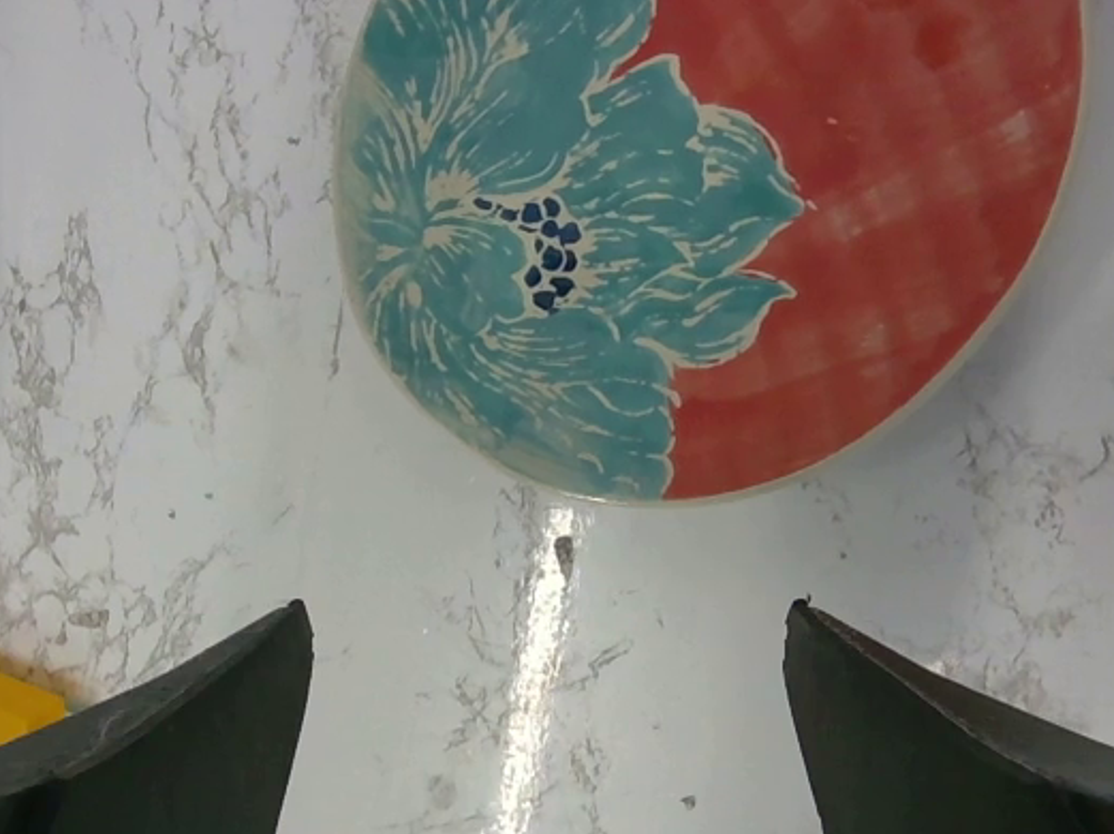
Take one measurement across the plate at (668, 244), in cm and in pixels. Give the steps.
Actual size ≈ 20.1 cm
Edge pixels: (341, 249), (1033, 249)
Size in pixels = 1033 − 341 = 692 px
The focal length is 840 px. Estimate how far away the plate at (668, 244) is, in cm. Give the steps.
Depth = focal length × actual size / size in pixels = 840 × 20.1 / 692 = 24.4 cm
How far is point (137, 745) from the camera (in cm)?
8.9
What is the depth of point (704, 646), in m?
0.283
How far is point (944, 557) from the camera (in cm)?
25.5
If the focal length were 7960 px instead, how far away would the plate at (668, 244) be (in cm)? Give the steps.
Depth = focal length × actual size / size in pixels = 7960 × 20.1 / 692 = 231.2 cm
